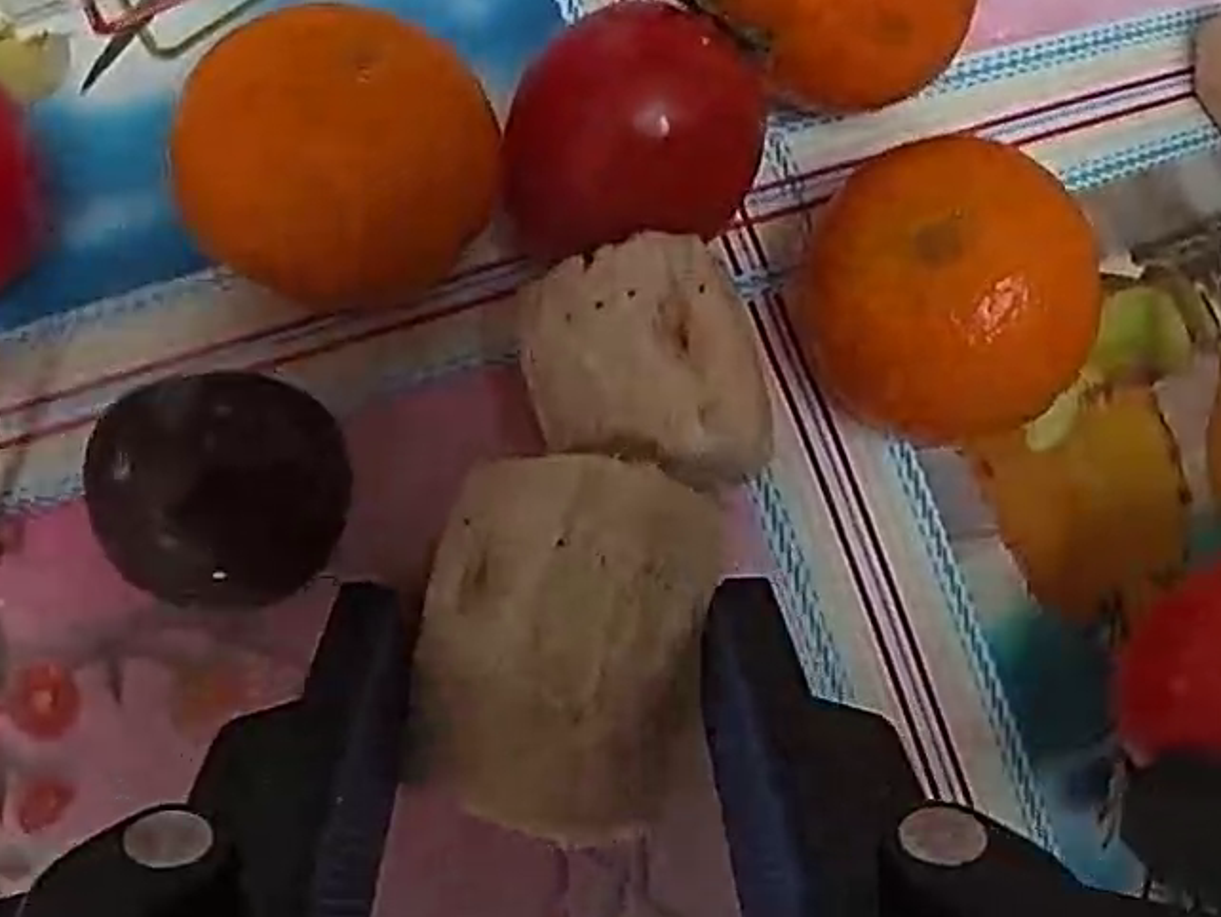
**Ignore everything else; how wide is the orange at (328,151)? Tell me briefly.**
From the image, the width of the orange at (328,151) is estimated at 3.5 centimetres.

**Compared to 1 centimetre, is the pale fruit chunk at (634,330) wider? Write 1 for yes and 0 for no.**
1

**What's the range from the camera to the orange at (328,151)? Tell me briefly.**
The orange at (328,151) has a depth from the camera of 11.4 centimetres.

